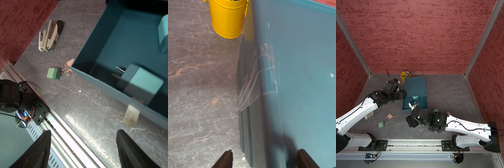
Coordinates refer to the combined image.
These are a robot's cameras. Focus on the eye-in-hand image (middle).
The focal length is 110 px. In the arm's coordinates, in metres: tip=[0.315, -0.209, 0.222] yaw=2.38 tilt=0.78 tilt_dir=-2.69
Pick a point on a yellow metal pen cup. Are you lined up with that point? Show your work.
Yellow metal pen cup: at (227, 18)
Spot straight below the gripper: (264, 155)
Gap right in the image ≈ -0.052 m
Gap up in the image ≈ 0.269 m
Image right, in the arm's axes = (cos(yaw), sin(yaw)) = (cos(2.38), sin(2.38)) = (-0.724, 0.690)
Image up, in the arm's axes = (-sin(yaw), cos(yaw)) = (-0.690, -0.724)
Move = gap right × image right + gap up × image up = -0.052 × (-0.724, 0.690) + 0.269 × (-0.690, -0.724) = (-0.148, -0.231) m
New position = tip + move = (0.315, -0.209) + (-0.148, -0.231) = (0.167, -0.440) m
Length of the move = √((-0.148)² + (-0.231)²) = 0.274 m
Lined up (within 0.02 m)? 0.274 ≥ 0.02, so no
